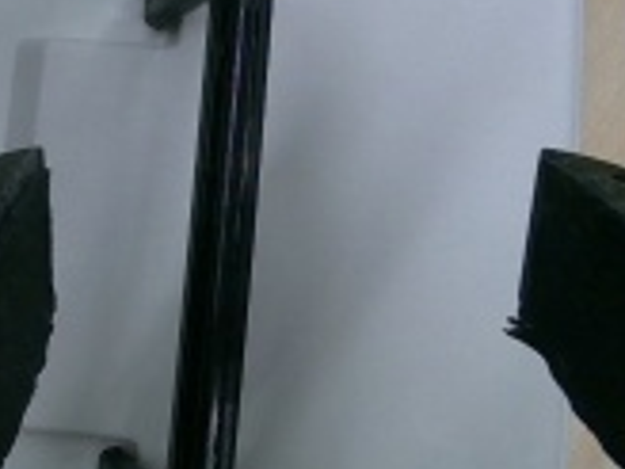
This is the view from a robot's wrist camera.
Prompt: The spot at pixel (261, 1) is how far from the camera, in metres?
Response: 0.126

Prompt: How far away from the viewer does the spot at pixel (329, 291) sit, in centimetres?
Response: 17.0

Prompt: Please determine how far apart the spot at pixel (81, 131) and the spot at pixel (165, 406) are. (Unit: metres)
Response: 0.058

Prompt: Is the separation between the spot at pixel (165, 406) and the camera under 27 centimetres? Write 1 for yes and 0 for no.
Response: 1

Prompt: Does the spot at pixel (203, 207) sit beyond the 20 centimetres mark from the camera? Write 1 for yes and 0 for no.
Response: 0

